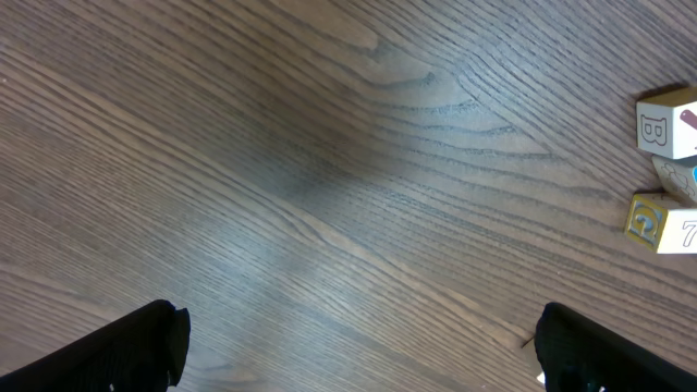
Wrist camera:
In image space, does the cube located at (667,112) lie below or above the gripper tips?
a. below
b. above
b.
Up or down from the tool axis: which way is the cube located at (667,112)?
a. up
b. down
a.
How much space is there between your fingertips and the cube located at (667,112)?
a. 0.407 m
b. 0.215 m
b.
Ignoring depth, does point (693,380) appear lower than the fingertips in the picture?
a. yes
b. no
a.
